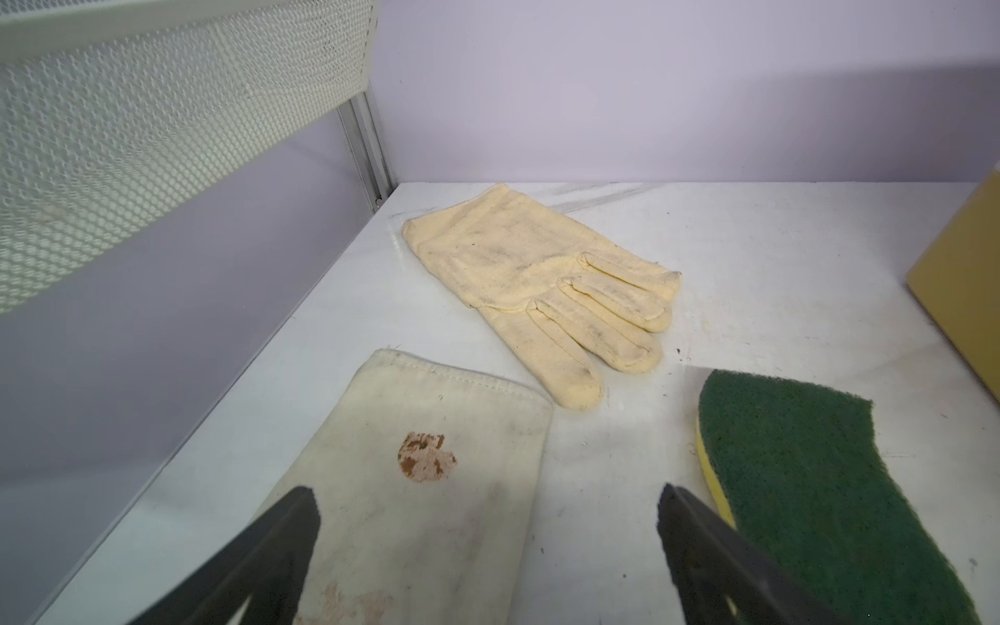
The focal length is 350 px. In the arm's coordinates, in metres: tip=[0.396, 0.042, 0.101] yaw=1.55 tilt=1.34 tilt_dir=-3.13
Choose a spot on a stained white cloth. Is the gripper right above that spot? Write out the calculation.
Stained white cloth: pixel (418, 463)
Going straight down, the gripper lands at: (515, 592)
Offset right in the picture ≈ -0.049 m
Offset up in the picture ≈ 0.053 m
Picture right, in the arm's axes = (cos(yaw), sin(yaw)) = (cos(1.55), sin(1.55)) = (0.021, 1.000)
Picture up, in the arm's axes = (-sin(yaw), cos(yaw)) = (-1.000, 0.021)
Move = offset right · picture right + offset up · picture up = -0.049 · (0.021, 1.000) + 0.053 · (-1.000, 0.021) = (-0.054, -0.048) m
Goal = tip + move = (0.396, 0.042) + (-0.054, -0.048) = (0.342, -0.006) m
Length of the move = √((-0.054)² + (-0.048)²) = 0.072 m
Lined up (within 0.02 m)? 0.072 ≥ 0.02, so no
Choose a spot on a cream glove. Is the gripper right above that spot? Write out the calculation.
Cream glove: pixel (557, 287)
Going straight down, the gripper lands at: (515, 592)
Offset right in the picture ≈ 0.042 m
Offset up in the picture ≈ 0.175 m
Picture right, in the arm's axes = (cos(yaw), sin(yaw)) = (cos(1.55), sin(1.55)) = (0.021, 1.000)
Picture up, in the arm's axes = (-sin(yaw), cos(yaw)) = (-1.000, 0.021)
Move = offset right · picture right + offset up · picture up = 0.042 · (0.021, 1.000) + 0.175 · (-1.000, 0.021) = (-0.174, 0.046) m
Goal = tip + move = (0.396, 0.042) + (-0.174, 0.046) = (0.222, 0.088) m
Length of the move = √((-0.174)² + 0.046²) = 0.180 m
Lined up (within 0.02 m)? 0.180 ≥ 0.02, so no
